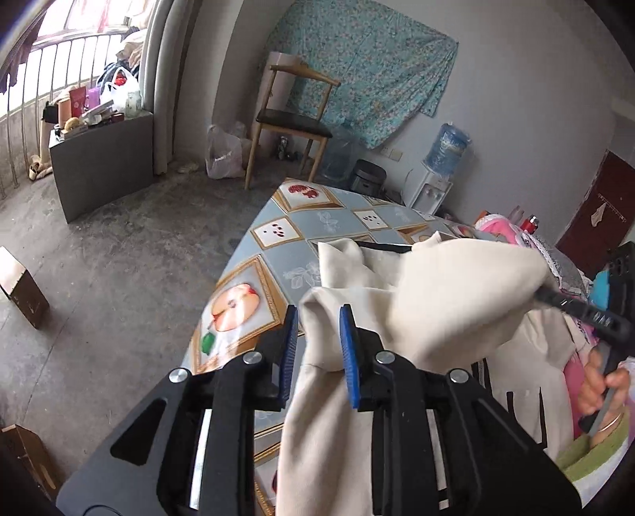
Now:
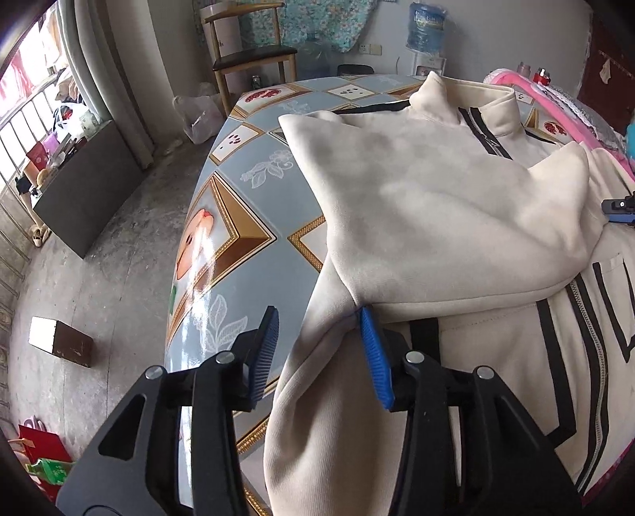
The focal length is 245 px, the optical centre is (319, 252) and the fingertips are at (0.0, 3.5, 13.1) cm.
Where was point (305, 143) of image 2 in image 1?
[333, 275]
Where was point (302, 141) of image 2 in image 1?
[331, 273]
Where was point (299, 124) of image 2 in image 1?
[331, 256]
